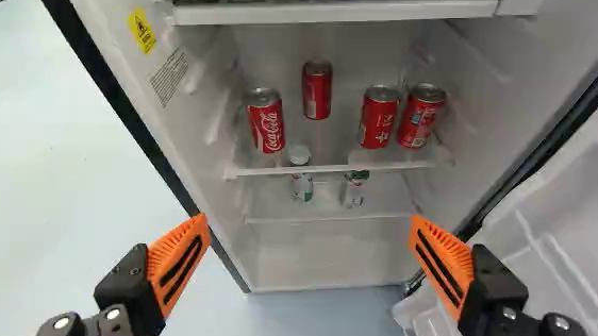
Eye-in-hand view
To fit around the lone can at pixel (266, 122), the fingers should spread 5.5 centimeters.
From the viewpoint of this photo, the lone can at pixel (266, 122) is 40.7 centimeters away.
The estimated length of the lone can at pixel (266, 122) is 11.1 centimeters.
